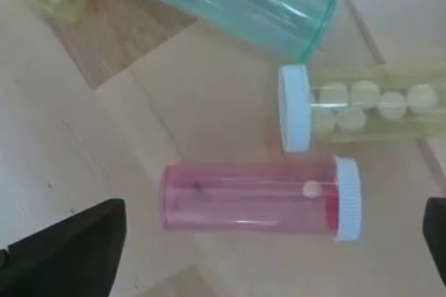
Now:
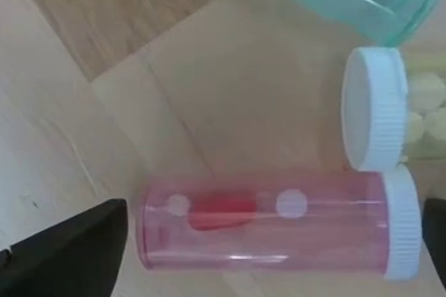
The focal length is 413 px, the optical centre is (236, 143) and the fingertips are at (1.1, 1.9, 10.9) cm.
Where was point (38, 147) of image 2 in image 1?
[54, 142]
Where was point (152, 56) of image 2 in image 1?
[139, 70]
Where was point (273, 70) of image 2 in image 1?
[226, 81]
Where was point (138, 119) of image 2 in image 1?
[129, 118]
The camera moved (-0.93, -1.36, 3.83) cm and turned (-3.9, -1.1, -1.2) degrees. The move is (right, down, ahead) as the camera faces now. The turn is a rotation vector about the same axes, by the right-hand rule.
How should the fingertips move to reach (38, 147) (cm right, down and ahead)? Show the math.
Match in image 1: (54, 142)
Lens distortion: small
Corrected for the turn = (54, 142) rotated by (3.9, 1.1, 1.2) degrees = (63, 110)
Shift in y = 110 - 147 = -37 px
Pixels from centre = 110 - 143 = -33 px
Depth = (focal length * move down - pixels from centre * move ahead) / shift = (413 * (-1.36) - (-33) * 3.83) / (-37) = (-561.68 - (-126.39)) / (-37) = -435.29 / (-37) = 11.8 cm
Right of the camera = (x - centre x) * depth / focal length = (38 - 236) * 11.8 / 413 = -5.7 cm
Down from the camera = (y - centre y) * depth / focal length = (147 - 143) * 11.8 / 413 = 0.1 cm
From the fingertips = (right, down, depth) - fingertips = (-5.7, 0.1, 11.8) - (1.1, 1.9, 10.9) = (-6.8, -1.8, 0.9) cm
Between the fingers? no
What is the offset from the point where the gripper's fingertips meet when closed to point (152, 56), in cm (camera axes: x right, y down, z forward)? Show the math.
Match in image 1: (139, 70)
Lens distortion: small
Corrected for the turn = (139, 70) rotated by (3.9, 1.1, 1.2) degrees = (148, 39)
Shift in y = 39 - 56 = -17 px
Pixels from centre = 39 - 143 = -104 px
Depth = (focal length * move down - pixels from centre * move ahead) / shift = (413 * (-1.36) - (-104) * 3.83) / (-17) = (-561.68 - (-398.32)) / (-17) = -163.36 / (-17) = 9.6 cm
Right of the camera = (x - centre x) * depth / focal length = (152 - 236) * 9.6 / 413 = -2.0 cm
Down from the camera = (y - centre y) * depth / focal length = (56 - 143) * 9.6 / 413 = -2.0 cm
From the fingertips = (right, down, depth) - fingertips = (-2.0, -2.0, 9.6) - (1.1, 1.9, 10.9) = (-3.1, -3.9, -1.3) cm
Between the fingers? no
